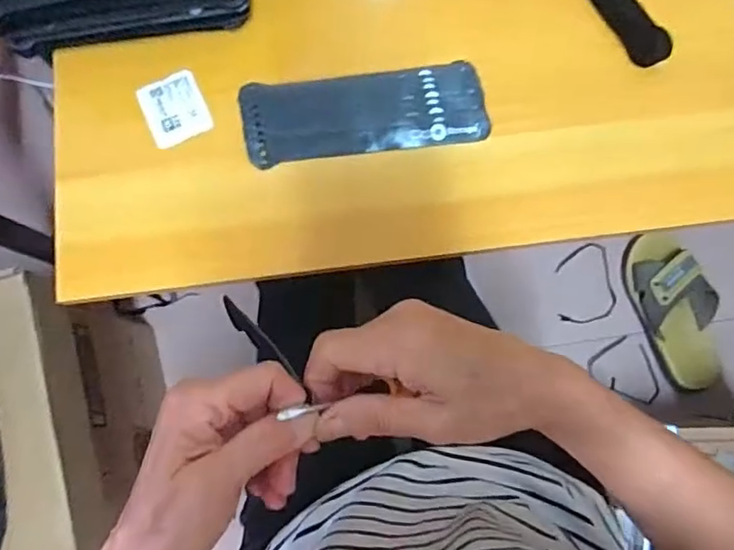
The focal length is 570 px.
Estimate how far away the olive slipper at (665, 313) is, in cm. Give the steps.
Opposite edges: (644, 234), (712, 387)
Physical size across the line of sight ≈ 27.0 cm
Apparent size = √((712 − 644)² + (387 − 234)²) = 167 px
Distance = focal length × physical size / apparent size = 570 × 27.0 / 167 = 92.2 cm
